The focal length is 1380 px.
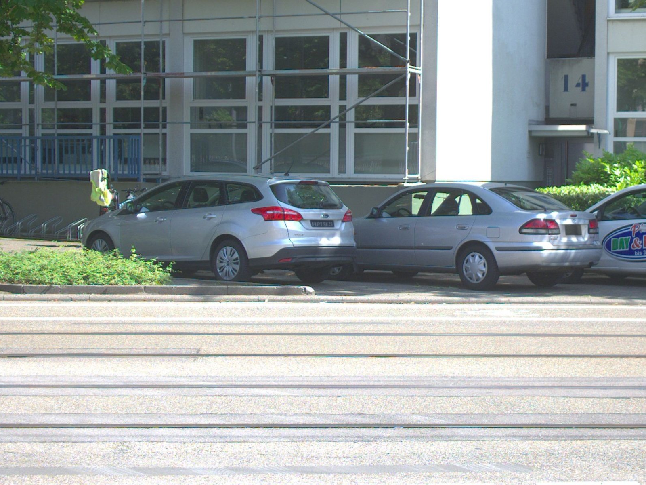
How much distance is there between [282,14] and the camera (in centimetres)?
2749

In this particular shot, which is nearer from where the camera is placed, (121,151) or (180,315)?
(180,315)

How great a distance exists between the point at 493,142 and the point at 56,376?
19703 millimetres

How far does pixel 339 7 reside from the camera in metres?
26.9

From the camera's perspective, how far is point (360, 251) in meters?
18.2

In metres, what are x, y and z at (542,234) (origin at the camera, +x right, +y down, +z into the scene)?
(2.78, -0.10, 17.52)

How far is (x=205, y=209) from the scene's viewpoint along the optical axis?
1876 cm

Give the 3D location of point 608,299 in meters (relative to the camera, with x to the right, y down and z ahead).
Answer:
(3.51, 0.70, 17.04)

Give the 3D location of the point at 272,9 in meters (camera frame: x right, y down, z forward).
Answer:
(-1.00, -4.61, 27.55)

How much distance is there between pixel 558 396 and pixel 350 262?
895 centimetres

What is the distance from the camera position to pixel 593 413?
8.78 m

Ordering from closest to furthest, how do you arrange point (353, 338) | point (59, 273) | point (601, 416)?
point (601, 416), point (353, 338), point (59, 273)

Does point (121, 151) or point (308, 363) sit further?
point (121, 151)

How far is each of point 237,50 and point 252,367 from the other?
20.1m

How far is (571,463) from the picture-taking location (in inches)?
293

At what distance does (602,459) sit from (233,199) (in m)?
11.3

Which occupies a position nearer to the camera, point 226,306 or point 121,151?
point 226,306

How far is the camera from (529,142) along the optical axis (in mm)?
31278

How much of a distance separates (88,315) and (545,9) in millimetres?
20086

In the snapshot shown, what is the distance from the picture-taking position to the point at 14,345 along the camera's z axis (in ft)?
38.2

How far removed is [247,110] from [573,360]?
2011 cm

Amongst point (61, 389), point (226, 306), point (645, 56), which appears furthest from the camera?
point (645, 56)

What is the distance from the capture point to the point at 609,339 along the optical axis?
12.8 metres
